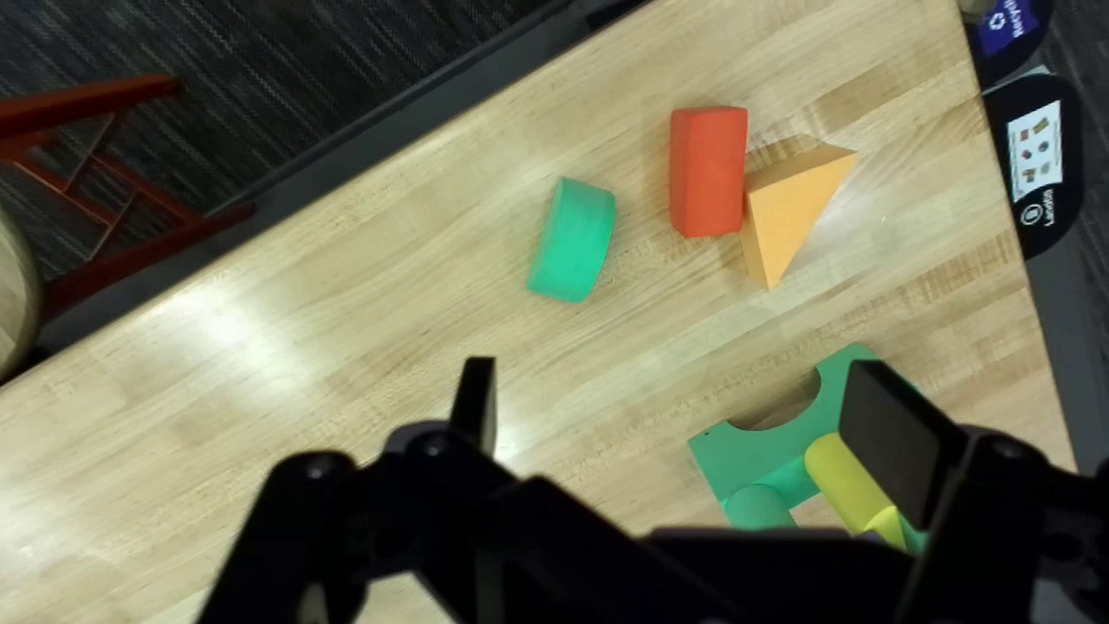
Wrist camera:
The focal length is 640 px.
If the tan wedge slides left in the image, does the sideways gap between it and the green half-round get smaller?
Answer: yes
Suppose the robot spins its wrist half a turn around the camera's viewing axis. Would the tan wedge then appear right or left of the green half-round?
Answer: left
